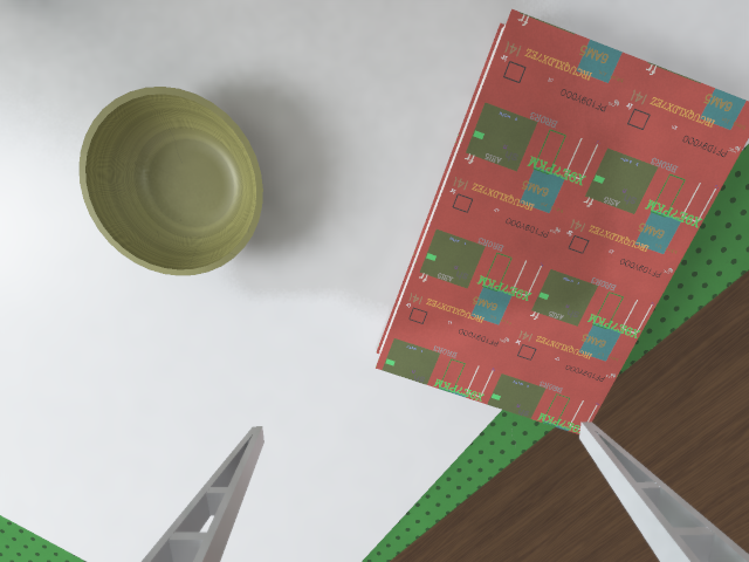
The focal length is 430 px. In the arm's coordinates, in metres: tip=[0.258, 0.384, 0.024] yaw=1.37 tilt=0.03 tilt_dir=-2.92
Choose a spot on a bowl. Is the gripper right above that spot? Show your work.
Bowl: at (171, 180)
Where the gripper would land: (405, 314)
Error right in the image: about -0.115 m
Error up in the image: about 0.065 m
Image right, in the arm's axes = (cos(yaw), sin(yaw)) = (cos(1.37), sin(1.37)) = (0.199, 0.980)
Image up, in the arm's axes = (-sin(yaw), cos(yaw)) = (-0.980, 0.199)
Move = error right * image right + error up * image up = -0.115 * (0.199, 0.980) + 0.065 * (-0.980, 0.199) = (-0.087, -0.100) m
Goal = tip + move = (0.258, 0.384) + (-0.087, -0.100) = (0.171, 0.284) m
Distance to move = sqrt((-0.087)^2 + (-0.100)^2) = 0.133 m
Lined up (within 0.02 m)? 0.133 >= 0.02, so no
